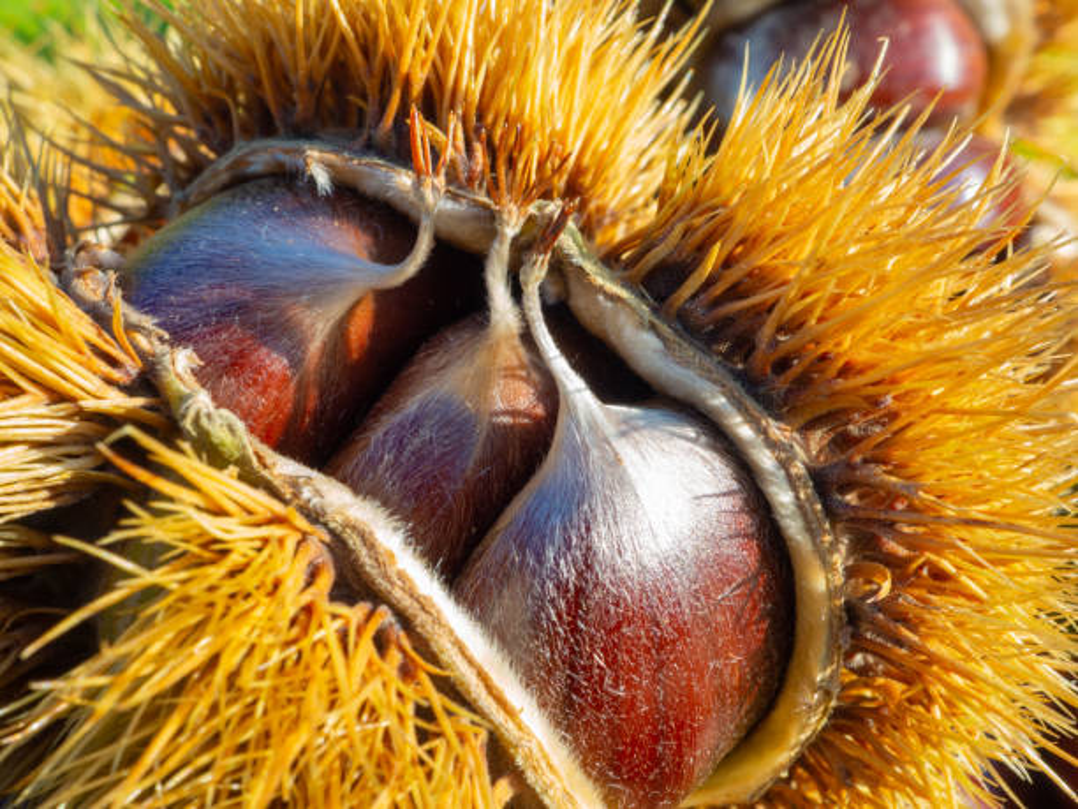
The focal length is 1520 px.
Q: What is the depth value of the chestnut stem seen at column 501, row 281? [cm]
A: ~10.6cm
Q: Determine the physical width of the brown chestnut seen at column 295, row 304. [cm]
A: ~2.4cm
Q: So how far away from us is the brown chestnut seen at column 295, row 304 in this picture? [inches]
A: ~4.2in
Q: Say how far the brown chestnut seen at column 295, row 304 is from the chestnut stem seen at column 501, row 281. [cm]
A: ~1.5cm
